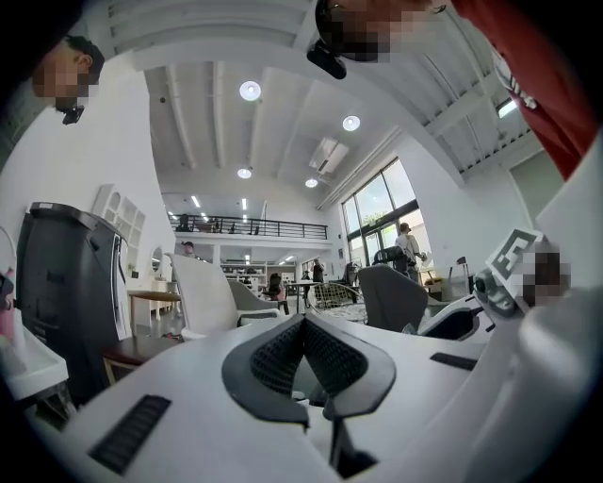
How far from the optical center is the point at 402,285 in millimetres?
538

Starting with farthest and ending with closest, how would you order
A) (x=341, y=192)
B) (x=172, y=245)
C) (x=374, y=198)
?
(x=341, y=192) > (x=374, y=198) > (x=172, y=245)

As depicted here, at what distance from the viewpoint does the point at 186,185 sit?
393.6 centimetres

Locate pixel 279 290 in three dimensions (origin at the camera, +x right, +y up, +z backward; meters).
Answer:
(-0.646, -1.454, -4.344)

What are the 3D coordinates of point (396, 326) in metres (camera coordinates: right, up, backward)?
(0.487, -0.420, -0.582)

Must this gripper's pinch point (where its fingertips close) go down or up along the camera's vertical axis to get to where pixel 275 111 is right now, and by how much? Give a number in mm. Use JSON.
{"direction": "up", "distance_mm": 3389}

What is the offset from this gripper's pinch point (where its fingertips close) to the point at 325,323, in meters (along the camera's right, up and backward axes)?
(0.009, -0.001, 0.021)

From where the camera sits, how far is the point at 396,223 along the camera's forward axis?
3.380 meters

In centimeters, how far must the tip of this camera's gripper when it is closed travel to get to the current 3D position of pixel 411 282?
63.0

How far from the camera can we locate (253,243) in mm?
4743

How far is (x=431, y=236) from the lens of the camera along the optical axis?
2.286 meters

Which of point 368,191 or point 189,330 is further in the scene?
point 368,191

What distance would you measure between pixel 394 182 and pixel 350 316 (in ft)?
12.717

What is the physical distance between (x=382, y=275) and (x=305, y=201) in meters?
5.264

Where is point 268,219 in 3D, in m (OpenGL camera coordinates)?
(-1.106, 0.881, -4.993)

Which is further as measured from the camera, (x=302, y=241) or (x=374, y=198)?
(x=302, y=241)

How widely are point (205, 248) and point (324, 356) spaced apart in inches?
211.72

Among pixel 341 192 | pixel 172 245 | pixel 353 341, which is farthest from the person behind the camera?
pixel 341 192

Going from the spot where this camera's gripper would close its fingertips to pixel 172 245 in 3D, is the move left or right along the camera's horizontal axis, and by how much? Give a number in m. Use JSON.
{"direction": "left", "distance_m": 3.195}

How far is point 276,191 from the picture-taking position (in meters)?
5.069

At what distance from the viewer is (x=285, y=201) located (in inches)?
205.62

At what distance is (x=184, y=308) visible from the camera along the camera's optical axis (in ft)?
1.364

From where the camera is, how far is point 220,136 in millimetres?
3117

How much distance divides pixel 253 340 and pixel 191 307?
579 millimetres

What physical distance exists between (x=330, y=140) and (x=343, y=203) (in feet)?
7.638

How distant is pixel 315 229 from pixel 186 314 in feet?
17.653

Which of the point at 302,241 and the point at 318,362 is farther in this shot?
the point at 302,241
